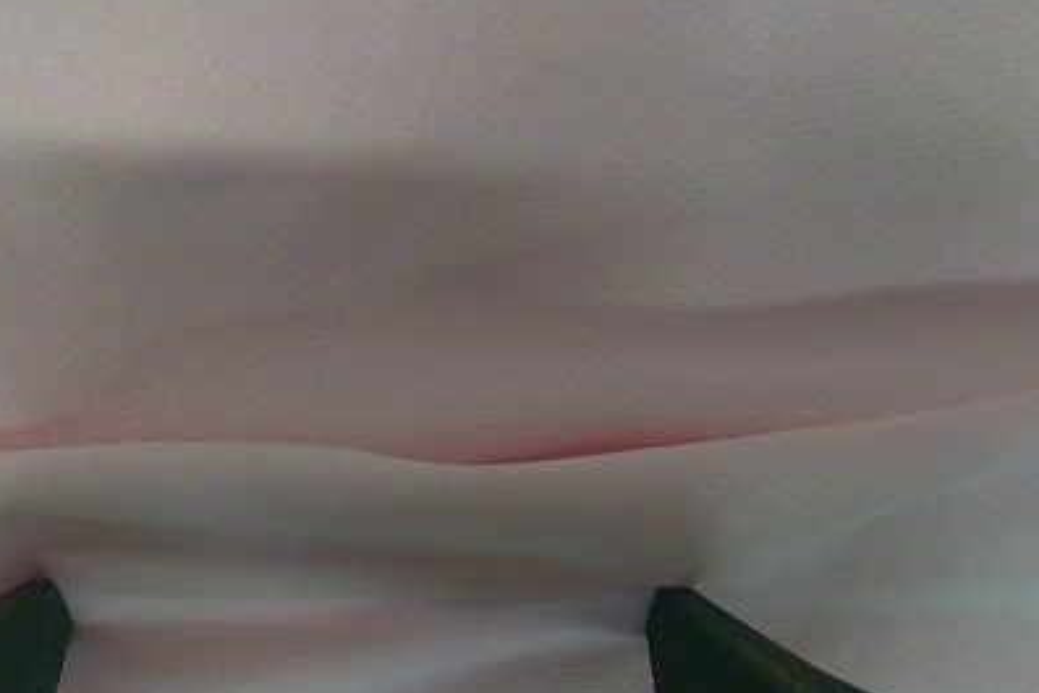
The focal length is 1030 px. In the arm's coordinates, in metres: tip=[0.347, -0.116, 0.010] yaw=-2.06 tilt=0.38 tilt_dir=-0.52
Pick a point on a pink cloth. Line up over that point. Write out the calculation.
Pink cloth: pixel (378, 262)
Where the gripper would land: (350, 597)
Gap right in the picture ≈ 0.005 m
Gap up in the picture ≈ 0.051 m
Picture right, in the arm's axes = (cos(yaw), sin(yaw)) = (cos(-2.06), sin(-2.06)) = (-0.470, -0.883)
Picture up, in the arm's axes = (-sin(yaw), cos(yaw)) = (0.883, -0.470)
Move = gap right × picture right + gap up × picture up = 0.005 × (-0.470, -0.883) + 0.051 × (0.883, -0.470) = (0.043, -0.028) m
New position = tip + move = (0.347, -0.116) + (0.043, -0.028) = (0.390, -0.144) m
Distance to move = √(0.043² + (-0.028)²) = 0.051 m
Lined up before moving (within 0.02 m)? 0.051 ≥ 0.02, so no
